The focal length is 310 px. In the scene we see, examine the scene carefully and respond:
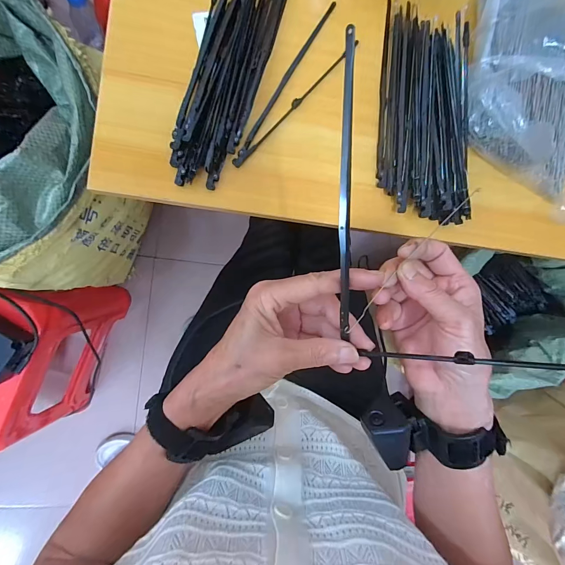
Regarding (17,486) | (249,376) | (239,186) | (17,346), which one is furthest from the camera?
(17,486)

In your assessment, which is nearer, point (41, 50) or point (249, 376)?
point (249, 376)

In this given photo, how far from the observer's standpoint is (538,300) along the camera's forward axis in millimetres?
637

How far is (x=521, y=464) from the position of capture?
0.513m

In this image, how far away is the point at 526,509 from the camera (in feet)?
1.733

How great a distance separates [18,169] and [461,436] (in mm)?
475

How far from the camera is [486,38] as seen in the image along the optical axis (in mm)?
301

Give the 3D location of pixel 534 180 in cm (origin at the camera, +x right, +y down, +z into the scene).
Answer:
(26.5, -10.7, 32.9)

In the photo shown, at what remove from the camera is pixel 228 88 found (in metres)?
0.284

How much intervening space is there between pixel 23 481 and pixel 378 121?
1.165m

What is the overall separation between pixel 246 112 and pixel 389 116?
0.143m

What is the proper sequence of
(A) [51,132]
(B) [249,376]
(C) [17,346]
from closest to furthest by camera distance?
(B) [249,376]
(A) [51,132]
(C) [17,346]

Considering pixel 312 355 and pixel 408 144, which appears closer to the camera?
pixel 312 355

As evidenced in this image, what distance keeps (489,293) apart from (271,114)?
542mm

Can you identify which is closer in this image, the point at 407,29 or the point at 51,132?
the point at 407,29

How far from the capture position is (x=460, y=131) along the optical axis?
0.306m

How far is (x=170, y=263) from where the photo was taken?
0.820 meters

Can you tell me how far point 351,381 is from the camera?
15.41 inches

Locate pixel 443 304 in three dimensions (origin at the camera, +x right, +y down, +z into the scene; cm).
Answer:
(11.1, 1.5, 21.5)

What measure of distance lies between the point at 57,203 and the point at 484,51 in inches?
19.05

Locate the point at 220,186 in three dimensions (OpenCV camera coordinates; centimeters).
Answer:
(-5.8, -9.1, 29.5)

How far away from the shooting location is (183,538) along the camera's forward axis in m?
0.205

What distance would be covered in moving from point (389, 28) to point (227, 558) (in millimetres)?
465
